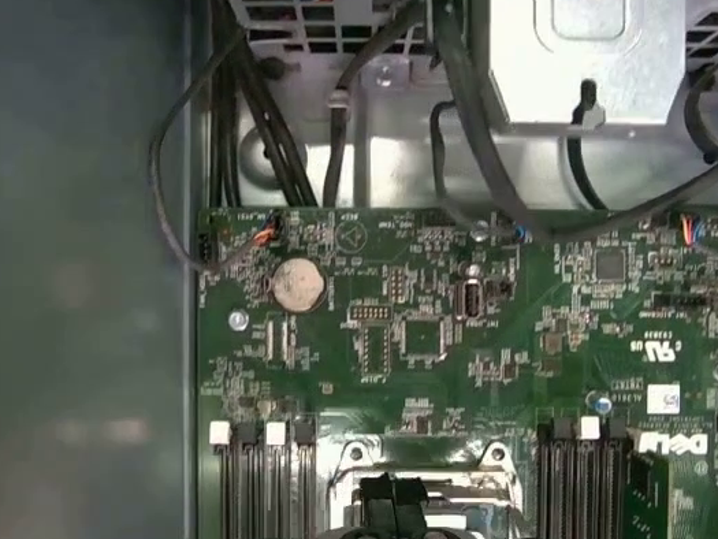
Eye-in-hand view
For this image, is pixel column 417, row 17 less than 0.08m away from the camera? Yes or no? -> no
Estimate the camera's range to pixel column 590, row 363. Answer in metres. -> 0.214m
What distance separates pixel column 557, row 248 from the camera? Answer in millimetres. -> 215mm
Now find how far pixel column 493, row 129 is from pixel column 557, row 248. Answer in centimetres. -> 8.7cm
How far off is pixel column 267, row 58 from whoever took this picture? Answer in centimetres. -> 22.6cm
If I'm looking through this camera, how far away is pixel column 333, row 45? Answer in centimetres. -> 21.6cm
